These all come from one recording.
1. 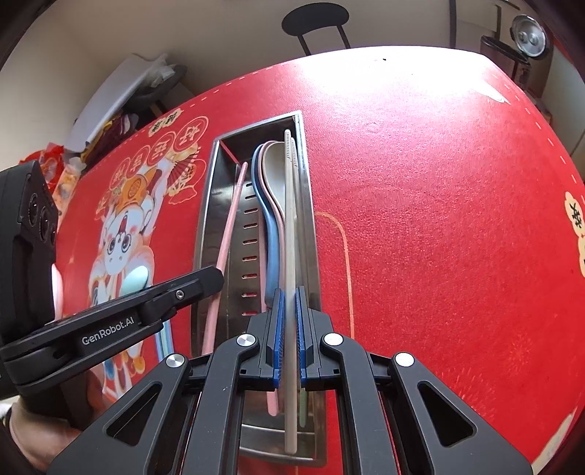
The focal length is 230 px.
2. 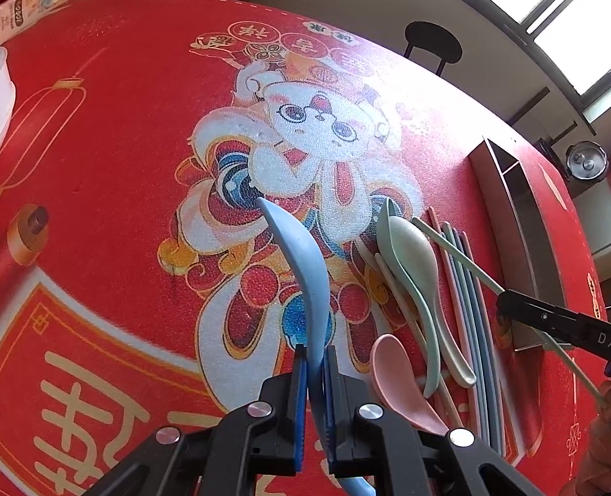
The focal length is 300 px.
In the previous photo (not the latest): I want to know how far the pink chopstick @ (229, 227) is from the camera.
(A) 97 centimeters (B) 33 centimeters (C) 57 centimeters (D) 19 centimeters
D
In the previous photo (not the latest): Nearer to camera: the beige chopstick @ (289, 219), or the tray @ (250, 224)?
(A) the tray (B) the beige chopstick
B
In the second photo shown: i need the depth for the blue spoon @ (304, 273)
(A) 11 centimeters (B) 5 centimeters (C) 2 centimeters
A
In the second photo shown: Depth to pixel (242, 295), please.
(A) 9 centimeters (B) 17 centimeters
B
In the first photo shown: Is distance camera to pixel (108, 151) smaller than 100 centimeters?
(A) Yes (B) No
A
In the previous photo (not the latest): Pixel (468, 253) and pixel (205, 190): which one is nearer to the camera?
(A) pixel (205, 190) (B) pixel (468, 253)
B
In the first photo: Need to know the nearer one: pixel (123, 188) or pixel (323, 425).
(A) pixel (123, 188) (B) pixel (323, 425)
B
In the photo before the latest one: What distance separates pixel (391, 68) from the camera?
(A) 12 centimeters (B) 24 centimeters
B
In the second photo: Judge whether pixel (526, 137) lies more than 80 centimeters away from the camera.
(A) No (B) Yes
B
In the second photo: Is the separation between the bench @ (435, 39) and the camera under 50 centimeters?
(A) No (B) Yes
A
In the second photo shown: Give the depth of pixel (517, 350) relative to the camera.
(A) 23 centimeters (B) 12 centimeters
A
